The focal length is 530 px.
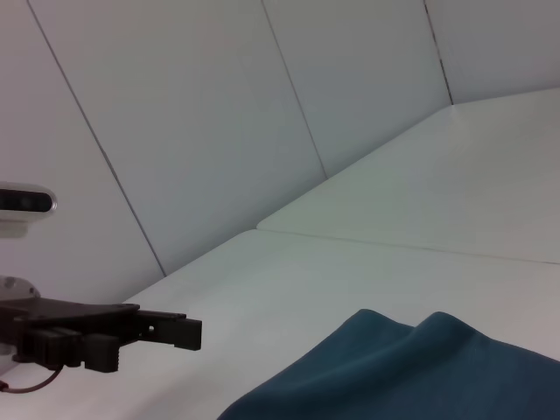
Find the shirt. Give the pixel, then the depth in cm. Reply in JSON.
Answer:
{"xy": [410, 371], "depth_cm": 42.8}

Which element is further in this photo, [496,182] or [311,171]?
[311,171]

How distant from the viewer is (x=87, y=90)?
838mm

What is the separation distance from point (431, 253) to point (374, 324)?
0.155 meters

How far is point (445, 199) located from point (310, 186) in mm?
389

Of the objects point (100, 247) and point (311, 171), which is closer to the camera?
point (100, 247)

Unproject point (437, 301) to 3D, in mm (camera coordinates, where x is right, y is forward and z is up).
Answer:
(147, 512, -86)

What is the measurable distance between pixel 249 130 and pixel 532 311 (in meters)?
0.658

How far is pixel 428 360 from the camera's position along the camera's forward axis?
1.420 ft

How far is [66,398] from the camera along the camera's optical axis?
63.1 cm

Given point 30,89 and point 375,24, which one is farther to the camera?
point 375,24

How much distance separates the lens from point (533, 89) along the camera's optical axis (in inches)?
42.25

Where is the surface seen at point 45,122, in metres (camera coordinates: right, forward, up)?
(-0.363, 0.809, 0.135)

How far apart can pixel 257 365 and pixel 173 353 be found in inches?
5.67

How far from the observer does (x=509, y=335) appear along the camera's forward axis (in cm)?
42.8

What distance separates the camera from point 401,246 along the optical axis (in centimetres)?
65.7

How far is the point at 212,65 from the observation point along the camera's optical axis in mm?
940

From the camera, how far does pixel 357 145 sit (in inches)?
44.65
